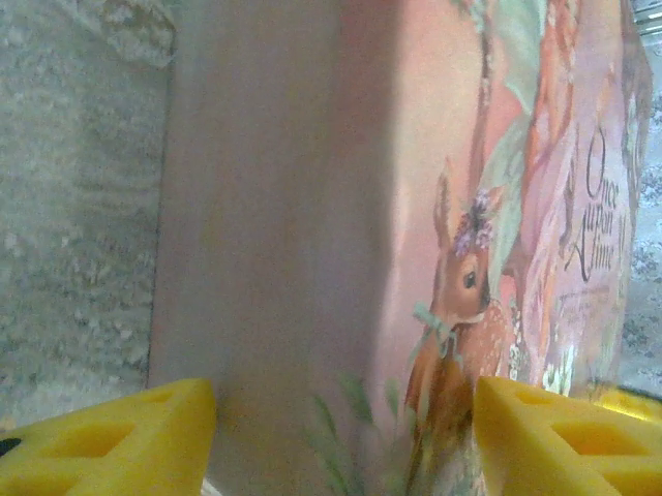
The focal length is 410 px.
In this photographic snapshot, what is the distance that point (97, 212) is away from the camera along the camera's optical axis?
10.9 centimetres

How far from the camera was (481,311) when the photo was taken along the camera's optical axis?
9.0cm

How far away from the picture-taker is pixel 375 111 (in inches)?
2.56

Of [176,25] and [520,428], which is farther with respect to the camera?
[176,25]

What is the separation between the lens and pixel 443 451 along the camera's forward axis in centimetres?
8.5

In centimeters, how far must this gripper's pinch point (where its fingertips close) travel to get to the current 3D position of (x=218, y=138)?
6.7

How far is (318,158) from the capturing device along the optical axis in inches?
2.84

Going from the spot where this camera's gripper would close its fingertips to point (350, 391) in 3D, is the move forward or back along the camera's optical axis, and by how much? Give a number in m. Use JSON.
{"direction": "back", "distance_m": 0.026}

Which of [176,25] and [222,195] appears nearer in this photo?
[222,195]

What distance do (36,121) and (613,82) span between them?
18.6 cm

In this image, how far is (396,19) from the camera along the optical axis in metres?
0.06

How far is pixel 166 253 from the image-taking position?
11.4cm

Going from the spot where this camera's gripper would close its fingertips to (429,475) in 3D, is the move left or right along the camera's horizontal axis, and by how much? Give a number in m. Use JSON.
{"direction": "right", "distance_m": 0.018}

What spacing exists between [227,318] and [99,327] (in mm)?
50

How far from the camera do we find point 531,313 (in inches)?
4.42

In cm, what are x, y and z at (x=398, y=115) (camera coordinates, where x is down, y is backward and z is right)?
(-2.1, -6.4, 1.0)

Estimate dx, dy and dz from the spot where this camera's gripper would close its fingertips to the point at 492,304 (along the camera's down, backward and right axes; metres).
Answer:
(-0.022, 0.000, 0.035)

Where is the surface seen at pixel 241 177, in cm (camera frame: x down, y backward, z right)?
(-1.5, -8.7, -2.0)

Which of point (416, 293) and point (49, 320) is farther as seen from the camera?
point (49, 320)

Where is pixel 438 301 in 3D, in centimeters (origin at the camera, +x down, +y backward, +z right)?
(1.0, -7.6, 1.9)

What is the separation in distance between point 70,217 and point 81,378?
4.4 cm

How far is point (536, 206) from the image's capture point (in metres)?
0.11

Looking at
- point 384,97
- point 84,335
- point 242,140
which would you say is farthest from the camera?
point 84,335

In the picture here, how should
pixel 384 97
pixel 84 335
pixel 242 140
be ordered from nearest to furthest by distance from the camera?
pixel 384 97
pixel 242 140
pixel 84 335

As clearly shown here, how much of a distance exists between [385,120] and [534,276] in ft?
0.24

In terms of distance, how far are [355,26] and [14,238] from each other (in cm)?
9.3

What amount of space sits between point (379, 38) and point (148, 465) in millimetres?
78
